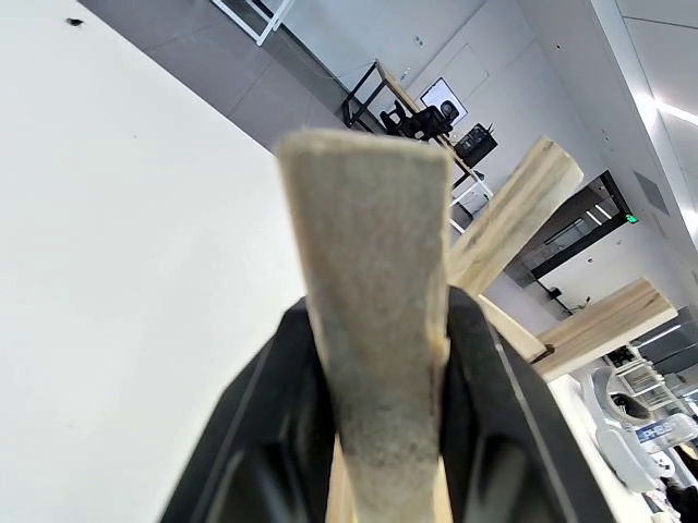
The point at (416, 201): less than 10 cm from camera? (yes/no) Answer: Yes.
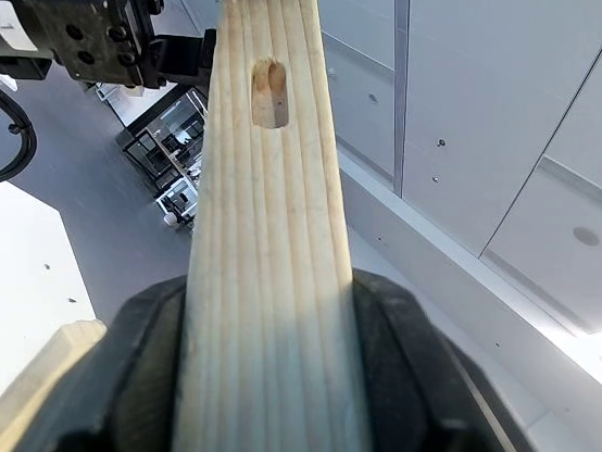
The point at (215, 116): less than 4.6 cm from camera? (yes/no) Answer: No.
